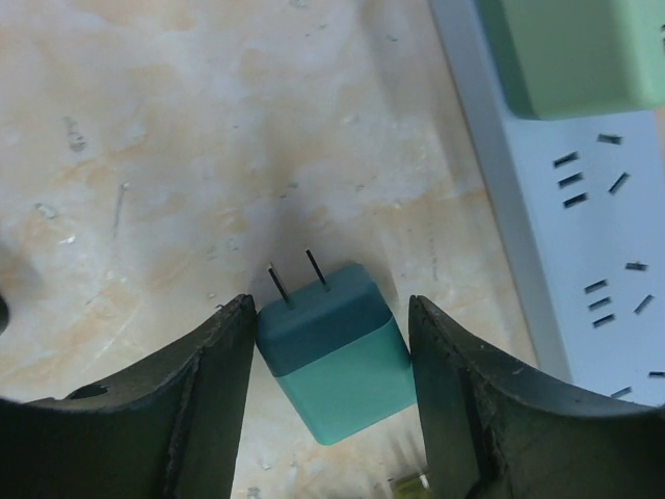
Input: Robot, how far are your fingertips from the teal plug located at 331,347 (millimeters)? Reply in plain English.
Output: The Euclidean distance from the gripper fingertips to the teal plug located at 331,347 is 16 millimeters.
